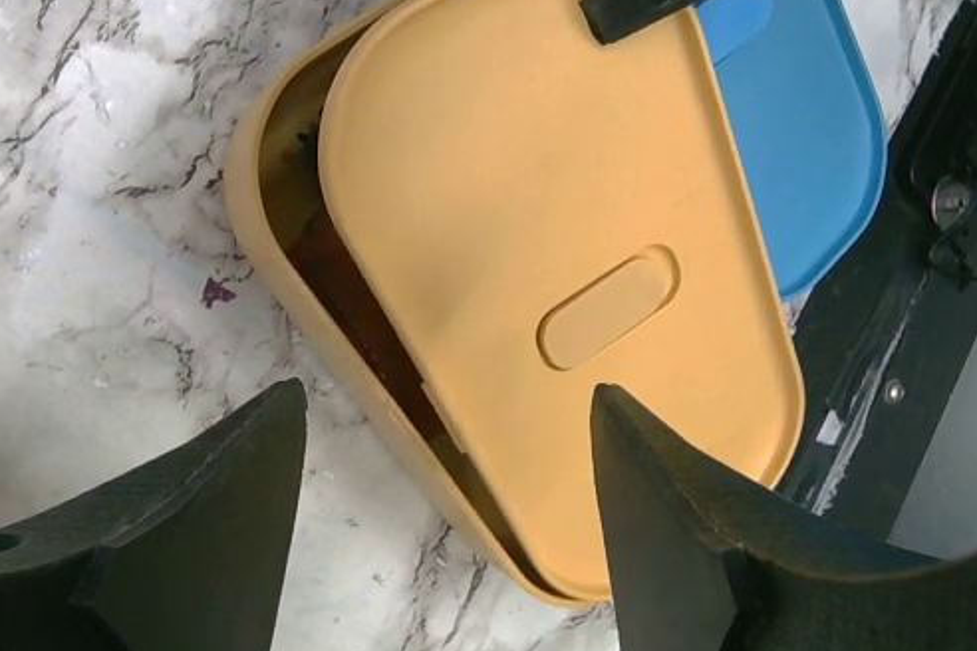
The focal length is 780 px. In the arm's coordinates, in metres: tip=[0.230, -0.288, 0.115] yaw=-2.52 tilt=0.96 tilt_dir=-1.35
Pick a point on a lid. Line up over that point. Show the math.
Lid: pixel (537, 185)
Going straight down, the gripper lands at: (347, 373)
Error right in the picture ~ 0.037 m
Error up in the picture ~ 0.046 m
Picture right, in the arm's axes = (cos(yaw), sin(yaw)) = (cos(-2.52), sin(-2.52)) = (-0.813, -0.582)
Picture up, in the arm's axes = (-sin(yaw), cos(yaw)) = (0.582, -0.813)
Move = error right * picture right + error up * picture up = 0.037 * (-0.813, -0.582) + 0.046 * (0.582, -0.813) = (-0.003, -0.059) m
New position = tip + move = (0.230, -0.288) + (-0.003, -0.059) = (0.227, -0.347) m
Length of the move = sqrt((-0.003)**2 + (-0.059)**2) = 0.059 m
Lined up to begin with (within 0.02 m)? 0.059 >= 0.02, so no
